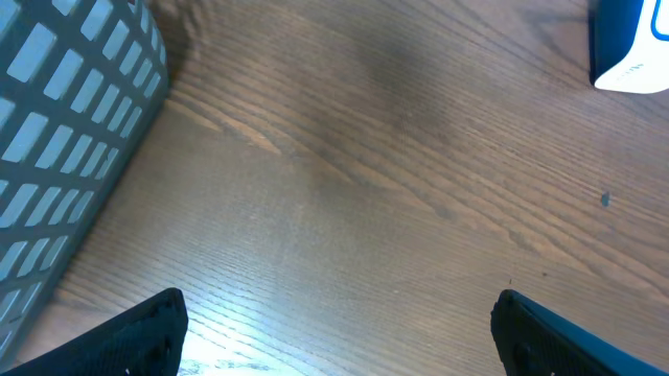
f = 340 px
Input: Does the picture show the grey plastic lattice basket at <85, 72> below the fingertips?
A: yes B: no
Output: B
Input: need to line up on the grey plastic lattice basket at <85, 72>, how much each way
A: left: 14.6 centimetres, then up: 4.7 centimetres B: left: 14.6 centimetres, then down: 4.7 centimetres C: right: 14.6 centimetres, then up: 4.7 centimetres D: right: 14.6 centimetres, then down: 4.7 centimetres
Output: A
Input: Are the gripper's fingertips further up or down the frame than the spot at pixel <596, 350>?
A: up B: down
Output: A
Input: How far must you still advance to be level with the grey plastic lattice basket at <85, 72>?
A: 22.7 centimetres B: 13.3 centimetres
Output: B
